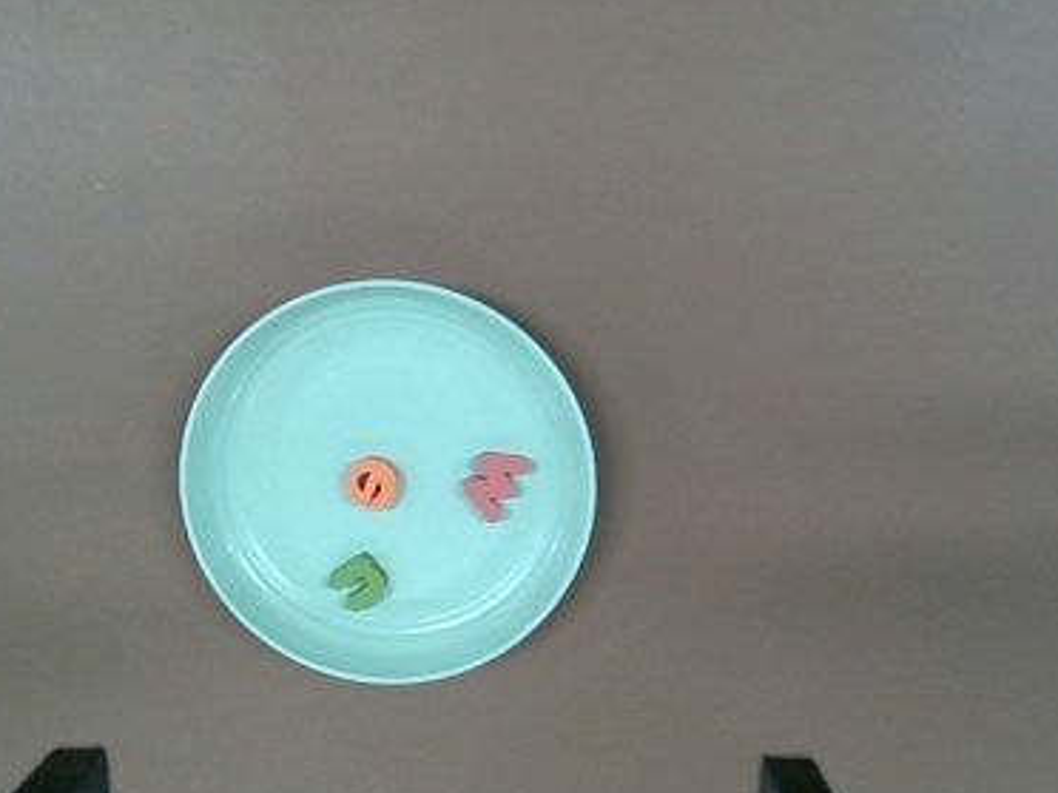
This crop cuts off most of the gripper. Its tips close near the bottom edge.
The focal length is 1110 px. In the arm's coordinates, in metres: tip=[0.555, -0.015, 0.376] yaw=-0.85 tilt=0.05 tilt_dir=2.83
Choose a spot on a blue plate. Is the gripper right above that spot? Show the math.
Blue plate: pixel (405, 373)
Going straight down, the gripper lands at: (518, 396)
Error right in the image ≈ -0.055 m
Error up in the image ≈ 0.011 m
Image right, in the arm's axes = (cos(yaw), sin(yaw)) = (cos(-0.85), sin(-0.85)) = (0.660, -0.751)
Image up, in the arm's axes = (-sin(yaw), cos(yaw)) = (0.751, 0.660)
Move = error right · image right + error up · image up = -0.055 · (0.660, -0.751) + 0.011 · (0.751, 0.660) = (-0.028, 0.049) m
New position = tip + move = (0.555, -0.015) + (-0.028, 0.049) = (0.527, 0.034) m
Length of the move = √((-0.028)² + 0.049²) = 0.056 m
Lined up (within 0.02 m)? 0.056 ≥ 0.02, so no
